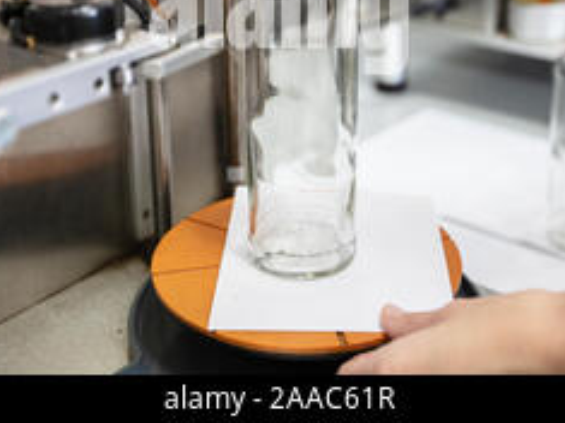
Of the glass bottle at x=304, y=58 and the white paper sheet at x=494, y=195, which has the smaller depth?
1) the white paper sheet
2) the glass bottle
2) the glass bottle
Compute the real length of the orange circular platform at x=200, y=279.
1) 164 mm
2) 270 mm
1) 164 mm
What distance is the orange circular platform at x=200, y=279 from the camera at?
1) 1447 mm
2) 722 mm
2) 722 mm
